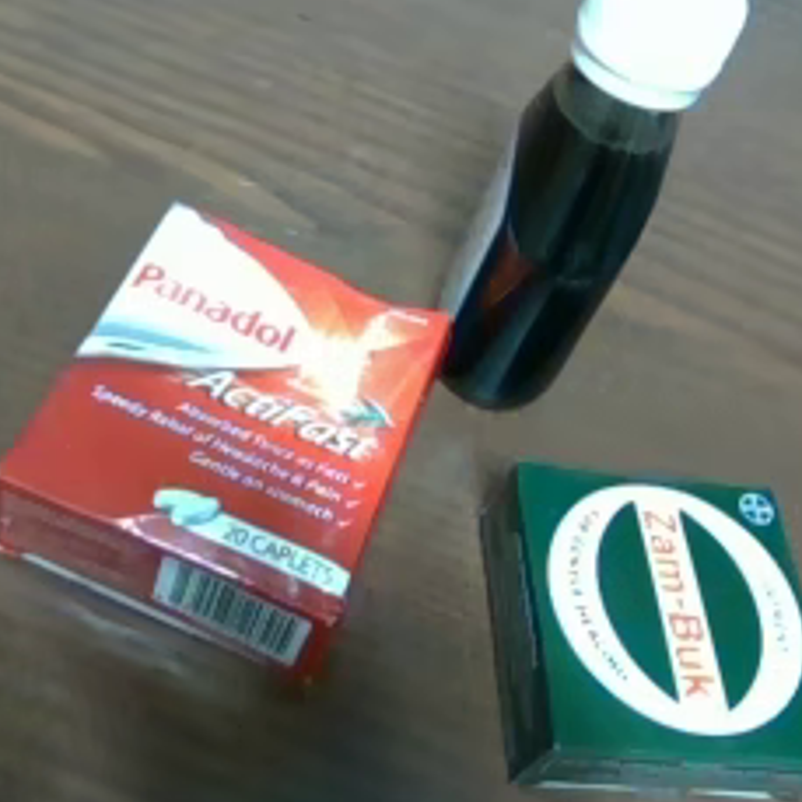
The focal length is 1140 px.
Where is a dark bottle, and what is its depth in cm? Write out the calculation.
Pixel: (569, 197)
Opposite edges: (512, 143), (648, 209)
Apparent span = √((648 − 512)² + (209 − 143)²) = 151 px
True span ≈ 3.2 cm
Distance = focal length × true span / apparent span = 1140 × 3.2 / 151 = 24.2 cm
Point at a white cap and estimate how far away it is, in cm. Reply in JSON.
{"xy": [663, 5], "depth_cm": 21.9}
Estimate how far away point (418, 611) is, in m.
0.248
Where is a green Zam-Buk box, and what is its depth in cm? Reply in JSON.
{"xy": [663, 681], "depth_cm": 22.1}
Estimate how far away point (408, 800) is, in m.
0.221
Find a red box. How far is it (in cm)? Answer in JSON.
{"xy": [197, 471], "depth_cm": 22.3}
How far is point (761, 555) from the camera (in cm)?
24.5
